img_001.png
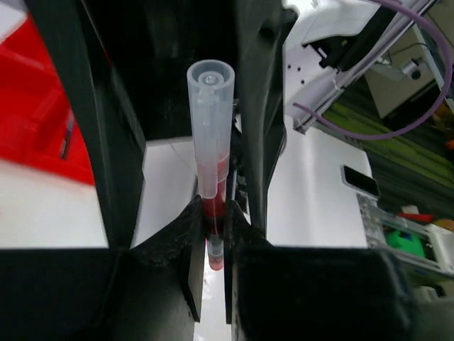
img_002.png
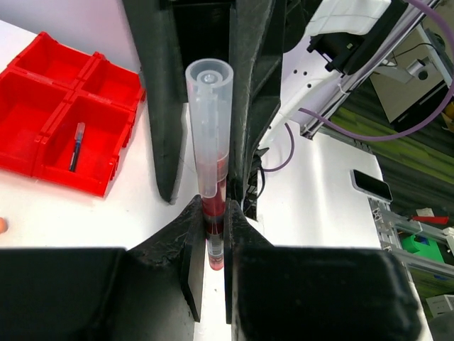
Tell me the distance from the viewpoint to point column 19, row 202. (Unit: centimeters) 46.5
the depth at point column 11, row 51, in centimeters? 63.4
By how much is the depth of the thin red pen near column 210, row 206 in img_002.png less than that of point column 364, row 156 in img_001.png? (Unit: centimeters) 89.3
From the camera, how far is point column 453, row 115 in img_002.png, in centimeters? 393.4
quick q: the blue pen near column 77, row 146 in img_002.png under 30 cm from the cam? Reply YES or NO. NO.
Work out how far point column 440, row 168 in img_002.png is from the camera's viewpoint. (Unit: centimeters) 323.1
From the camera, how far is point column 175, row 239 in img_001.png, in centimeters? 8.8
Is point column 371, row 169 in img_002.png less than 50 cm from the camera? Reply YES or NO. NO.
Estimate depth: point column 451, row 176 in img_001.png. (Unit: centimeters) 344.1
